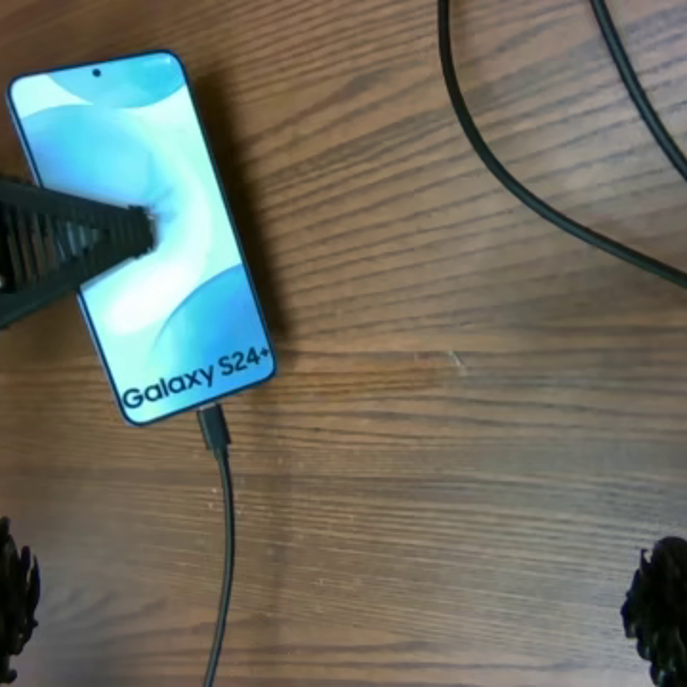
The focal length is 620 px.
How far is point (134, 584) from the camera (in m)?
0.413
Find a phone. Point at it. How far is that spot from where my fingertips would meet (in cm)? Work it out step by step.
Where the fingertips would meet: pixel (346, 568), depth ≈ 9.5 cm
Phone: pixel (105, 113), depth ≈ 26.3 cm
Forward = object depth − fingertip depth = 26.3 − 9.5 = 16.8 cm
Right of the fingertips ≈ -10.3 cm
Down from the fingertips ≈ -13.2 cm
Distance = √(forward² + right² + down²) = √(16.8² + (-10.3)² + (-13.2)²) = 23.7 cm
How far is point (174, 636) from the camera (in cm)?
40.6
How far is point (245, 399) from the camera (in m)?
0.344
